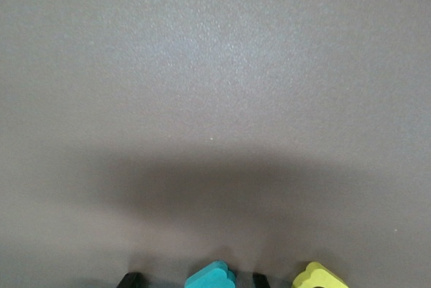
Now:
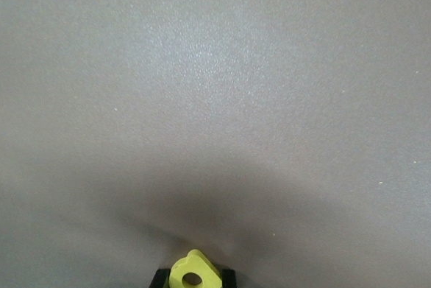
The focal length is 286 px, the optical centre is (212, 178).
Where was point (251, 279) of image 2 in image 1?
[377, 280]
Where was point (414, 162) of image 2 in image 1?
out of view
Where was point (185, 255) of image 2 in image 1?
[303, 269]
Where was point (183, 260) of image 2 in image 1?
[305, 274]
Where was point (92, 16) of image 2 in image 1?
[169, 50]
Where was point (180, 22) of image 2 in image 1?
[261, 33]
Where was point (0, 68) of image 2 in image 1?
[91, 125]
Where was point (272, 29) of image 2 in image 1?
[363, 14]
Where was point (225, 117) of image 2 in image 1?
[325, 121]
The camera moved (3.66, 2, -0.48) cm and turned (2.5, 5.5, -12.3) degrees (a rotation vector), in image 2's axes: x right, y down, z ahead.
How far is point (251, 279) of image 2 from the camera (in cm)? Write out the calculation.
Match in image 1: (377, 280)
Lens distortion: small
Without the rotation = (377, 280) rotated by (-2.5, -5.5, 12.3) degrees = (319, 319)
Disparity in x = 319 - 251 = 68 px
Pixels from centre = 319 - 212 = 107 px
Depth = (focal length * move right - pixels from centre * move ahead) / disparity = (286 * 3.66 - 107 * (-0.48)) / 68 = (1046.76 - (-51.36)) / 68 = 1098.12 / 68 = 16.1 cm
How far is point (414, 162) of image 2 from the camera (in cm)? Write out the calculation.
Match in image 1: out of view, so can't triangulate
Estimated depth: about 14.7 cm
